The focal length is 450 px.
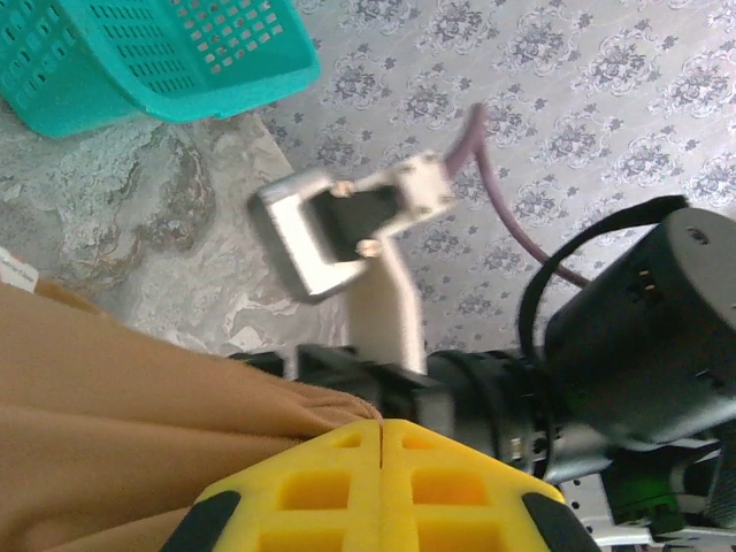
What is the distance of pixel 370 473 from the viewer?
6.8 cm

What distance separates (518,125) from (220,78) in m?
0.324

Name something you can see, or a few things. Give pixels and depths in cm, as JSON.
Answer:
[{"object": "basket", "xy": [150, 52], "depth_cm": 37.4}, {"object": "t-shirt", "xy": [105, 391], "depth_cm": 9.9}]

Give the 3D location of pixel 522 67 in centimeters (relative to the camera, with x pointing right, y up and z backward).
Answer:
(16.0, 22.5, -48.1)

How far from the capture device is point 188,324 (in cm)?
32.0

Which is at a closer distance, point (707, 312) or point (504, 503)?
point (504, 503)

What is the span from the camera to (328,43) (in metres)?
0.499

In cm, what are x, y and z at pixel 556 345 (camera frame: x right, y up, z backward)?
(6.4, -2.4, -15.7)

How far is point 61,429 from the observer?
95 mm

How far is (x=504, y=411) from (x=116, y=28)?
393 mm

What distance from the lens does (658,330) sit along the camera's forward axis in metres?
0.123

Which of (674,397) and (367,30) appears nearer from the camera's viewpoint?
(674,397)

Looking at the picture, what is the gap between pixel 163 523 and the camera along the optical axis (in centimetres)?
8.9

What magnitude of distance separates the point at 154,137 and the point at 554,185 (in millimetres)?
439

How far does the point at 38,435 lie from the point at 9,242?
19.3 centimetres

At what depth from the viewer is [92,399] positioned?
0.323 feet

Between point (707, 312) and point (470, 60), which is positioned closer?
point (707, 312)

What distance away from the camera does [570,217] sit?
56.7 centimetres
